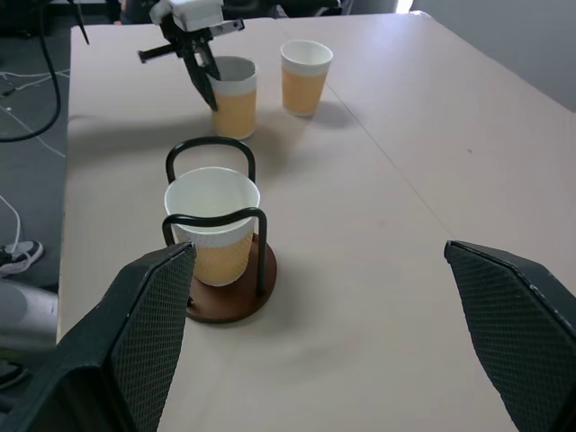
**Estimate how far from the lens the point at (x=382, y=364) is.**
11 inches

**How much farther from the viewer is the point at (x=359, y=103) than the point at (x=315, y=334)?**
10 inches

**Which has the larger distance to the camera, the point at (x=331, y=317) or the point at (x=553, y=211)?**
the point at (x=553, y=211)

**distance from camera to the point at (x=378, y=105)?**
21 inches

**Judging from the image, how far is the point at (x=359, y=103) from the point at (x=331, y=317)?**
14 inches

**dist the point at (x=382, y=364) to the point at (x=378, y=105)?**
15 inches

